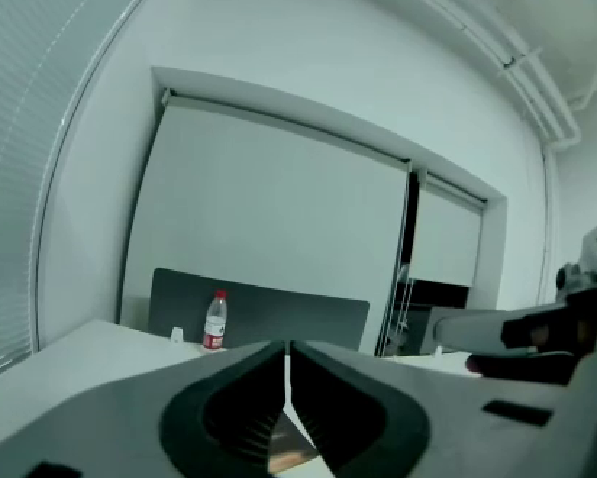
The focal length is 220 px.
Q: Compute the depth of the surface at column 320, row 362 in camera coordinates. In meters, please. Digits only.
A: 0.083
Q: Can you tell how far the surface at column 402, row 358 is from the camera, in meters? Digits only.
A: 0.875
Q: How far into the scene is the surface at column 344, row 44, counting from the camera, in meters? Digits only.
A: 0.856
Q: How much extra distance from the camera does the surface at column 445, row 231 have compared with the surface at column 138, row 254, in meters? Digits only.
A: 0.485
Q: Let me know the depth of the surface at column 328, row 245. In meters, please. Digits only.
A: 0.993
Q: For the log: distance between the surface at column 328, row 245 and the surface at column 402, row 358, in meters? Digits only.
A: 0.619
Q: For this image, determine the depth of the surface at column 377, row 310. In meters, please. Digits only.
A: 1.073
